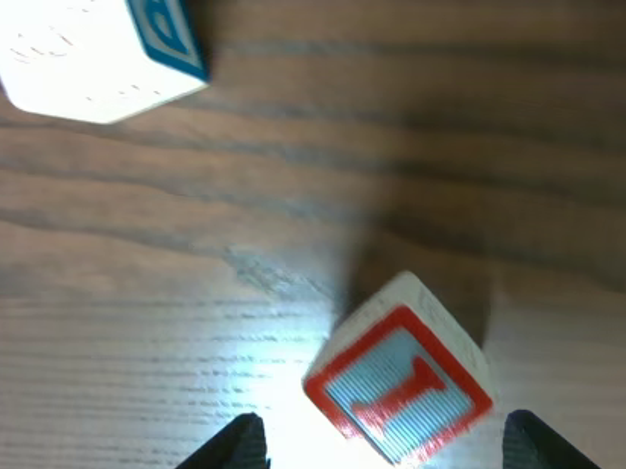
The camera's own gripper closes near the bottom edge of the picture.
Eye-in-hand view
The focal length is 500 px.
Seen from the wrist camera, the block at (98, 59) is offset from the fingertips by 5.4 centimetres to the left.
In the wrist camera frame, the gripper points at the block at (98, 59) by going up.
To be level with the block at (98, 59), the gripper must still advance 3.1 centimetres.
